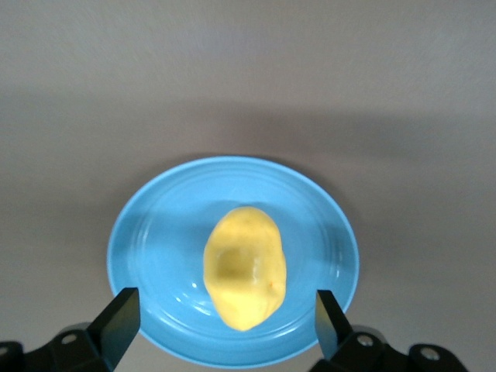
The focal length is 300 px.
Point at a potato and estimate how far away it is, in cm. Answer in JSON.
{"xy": [244, 265], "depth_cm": 19.9}
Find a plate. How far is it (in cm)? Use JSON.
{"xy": [146, 248], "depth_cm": 24.7}
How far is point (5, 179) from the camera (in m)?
0.239
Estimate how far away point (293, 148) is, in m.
0.229
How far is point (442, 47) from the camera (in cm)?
20.5
